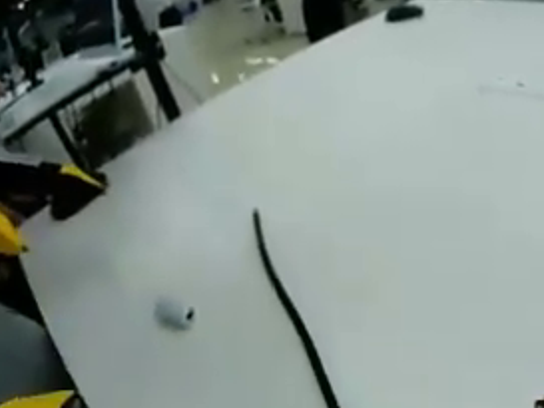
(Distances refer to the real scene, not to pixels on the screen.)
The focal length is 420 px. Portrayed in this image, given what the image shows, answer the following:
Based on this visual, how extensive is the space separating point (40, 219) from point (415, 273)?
54.4 cm

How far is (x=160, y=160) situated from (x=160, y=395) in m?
0.406

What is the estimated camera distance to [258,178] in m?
0.481

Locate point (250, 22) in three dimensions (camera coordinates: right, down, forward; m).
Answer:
(-0.270, -2.109, 4.598)

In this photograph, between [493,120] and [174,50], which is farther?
[174,50]

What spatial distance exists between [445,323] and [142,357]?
225mm

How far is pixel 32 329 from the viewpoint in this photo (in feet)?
1.193

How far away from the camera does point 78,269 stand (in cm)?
43.6

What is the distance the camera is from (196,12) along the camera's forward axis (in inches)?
205.41

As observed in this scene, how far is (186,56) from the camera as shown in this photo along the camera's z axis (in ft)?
6.986

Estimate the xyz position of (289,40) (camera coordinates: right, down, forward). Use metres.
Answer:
(0.174, -1.684, 4.122)

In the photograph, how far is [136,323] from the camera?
0.339m

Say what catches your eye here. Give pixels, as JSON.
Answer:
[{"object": "thin black cable", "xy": [325, 387]}, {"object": "small grey-white cable gland", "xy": [170, 313]}]

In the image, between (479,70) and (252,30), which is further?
(252,30)

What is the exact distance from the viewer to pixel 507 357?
0.215 m

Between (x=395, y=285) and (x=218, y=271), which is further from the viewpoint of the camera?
(x=218, y=271)

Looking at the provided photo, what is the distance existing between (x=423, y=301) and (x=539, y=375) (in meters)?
0.098

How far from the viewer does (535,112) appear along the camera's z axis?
42.5 centimetres
